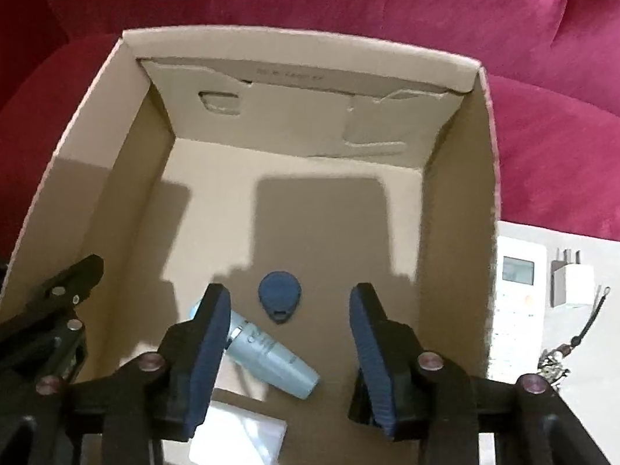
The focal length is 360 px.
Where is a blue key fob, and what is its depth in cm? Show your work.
Location: (280, 297)
Opposite edges: (266, 314), (292, 275)
Span in the image = sqrt((292 - 266)**2 + (314 - 275)**2) = 47 px
True span ~ 3.1 cm
Depth = focal length * true span / span in the image = 360 * 3.1 / 47 = 23.7 cm
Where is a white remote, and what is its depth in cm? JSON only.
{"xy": [519, 292], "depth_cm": 20.4}
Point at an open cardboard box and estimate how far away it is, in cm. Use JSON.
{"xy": [298, 52], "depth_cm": 18.5}
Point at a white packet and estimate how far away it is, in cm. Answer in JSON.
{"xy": [240, 443], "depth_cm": 17.1}
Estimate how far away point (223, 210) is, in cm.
26.2
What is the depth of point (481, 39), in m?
0.301
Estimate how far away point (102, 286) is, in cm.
21.3
